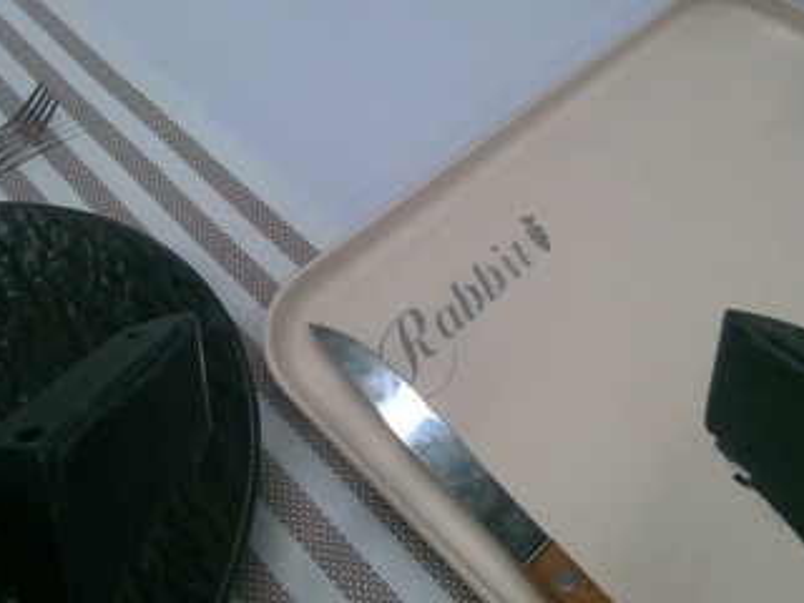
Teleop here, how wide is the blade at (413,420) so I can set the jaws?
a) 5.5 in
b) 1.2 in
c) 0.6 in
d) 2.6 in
c) 0.6 in
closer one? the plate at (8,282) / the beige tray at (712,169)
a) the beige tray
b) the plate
b) the plate
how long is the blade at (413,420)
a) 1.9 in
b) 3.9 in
b) 3.9 in
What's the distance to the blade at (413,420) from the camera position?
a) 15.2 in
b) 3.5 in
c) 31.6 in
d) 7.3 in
d) 7.3 in
